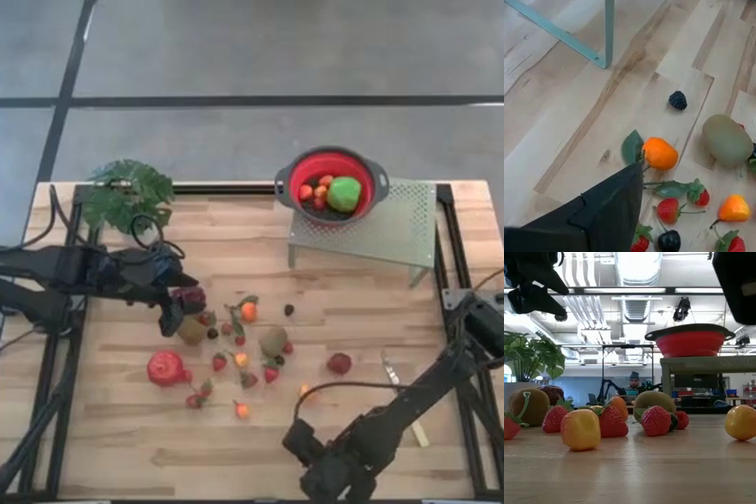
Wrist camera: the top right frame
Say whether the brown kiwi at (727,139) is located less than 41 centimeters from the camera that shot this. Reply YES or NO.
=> YES
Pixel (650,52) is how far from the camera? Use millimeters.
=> 411 millimeters
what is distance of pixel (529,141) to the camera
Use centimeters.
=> 32.0 centimeters
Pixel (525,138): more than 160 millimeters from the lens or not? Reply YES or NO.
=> YES
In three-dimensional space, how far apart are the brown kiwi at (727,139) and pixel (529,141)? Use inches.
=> 9.0 inches
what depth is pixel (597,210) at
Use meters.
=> 0.069 meters
